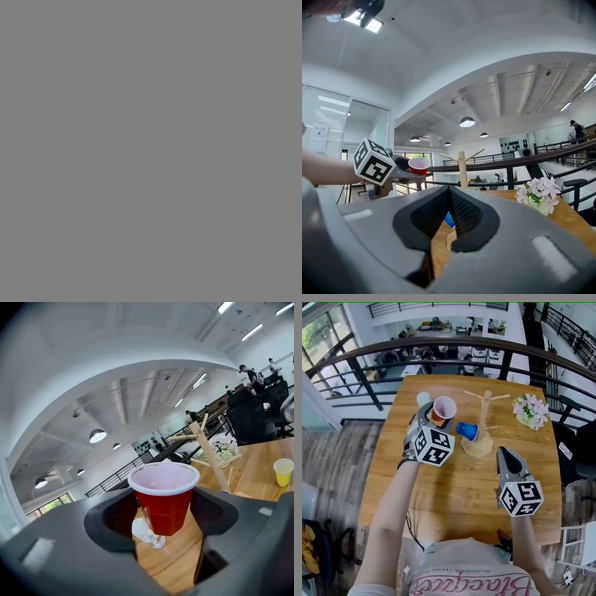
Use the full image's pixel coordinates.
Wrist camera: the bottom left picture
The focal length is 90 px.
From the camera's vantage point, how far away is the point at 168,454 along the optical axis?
33.79 inches

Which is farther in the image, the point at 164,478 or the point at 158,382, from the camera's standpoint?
the point at 158,382

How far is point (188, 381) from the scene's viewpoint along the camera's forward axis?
4068 mm

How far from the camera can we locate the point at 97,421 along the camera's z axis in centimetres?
397.1

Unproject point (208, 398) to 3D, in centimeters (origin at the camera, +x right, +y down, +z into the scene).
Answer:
(411.5, -354.4, 443.1)

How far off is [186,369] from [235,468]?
484.9cm

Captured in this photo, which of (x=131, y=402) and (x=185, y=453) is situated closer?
(x=131, y=402)

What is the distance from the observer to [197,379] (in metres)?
3.933

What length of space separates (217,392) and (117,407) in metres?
6.072

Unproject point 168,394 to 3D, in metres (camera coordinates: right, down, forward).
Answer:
(1.253, -3.461, 4.726)

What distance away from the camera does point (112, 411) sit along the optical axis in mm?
4044

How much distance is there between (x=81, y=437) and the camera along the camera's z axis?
4.017 m

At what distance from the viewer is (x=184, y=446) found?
182.46 inches

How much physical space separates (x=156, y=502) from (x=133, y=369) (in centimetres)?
142.1

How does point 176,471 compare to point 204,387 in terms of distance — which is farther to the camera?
point 204,387

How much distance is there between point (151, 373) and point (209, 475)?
3947mm

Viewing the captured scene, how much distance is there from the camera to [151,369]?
1.076 metres
